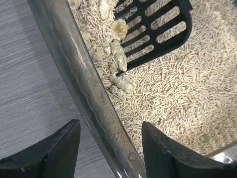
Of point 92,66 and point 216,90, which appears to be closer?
point 92,66

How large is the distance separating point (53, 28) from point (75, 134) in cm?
10.6

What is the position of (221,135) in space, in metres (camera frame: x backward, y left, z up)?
(-0.243, -0.129, -0.058)

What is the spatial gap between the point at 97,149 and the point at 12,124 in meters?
0.109

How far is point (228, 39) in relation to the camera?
25.5 centimetres

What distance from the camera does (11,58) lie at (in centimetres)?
24.1

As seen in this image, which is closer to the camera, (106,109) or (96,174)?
(106,109)

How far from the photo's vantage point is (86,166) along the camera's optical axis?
0.777 feet

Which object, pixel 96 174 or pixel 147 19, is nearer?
pixel 147 19

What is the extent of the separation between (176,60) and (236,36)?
0.094m

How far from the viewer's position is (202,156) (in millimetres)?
82

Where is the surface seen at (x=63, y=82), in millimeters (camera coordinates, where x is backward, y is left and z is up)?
(-244, 70, 8)

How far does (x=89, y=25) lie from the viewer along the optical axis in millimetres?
232

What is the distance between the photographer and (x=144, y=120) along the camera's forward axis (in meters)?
0.225

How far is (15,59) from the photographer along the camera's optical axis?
24.1 cm

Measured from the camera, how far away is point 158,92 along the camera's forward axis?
0.233m

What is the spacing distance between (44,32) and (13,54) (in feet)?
0.265
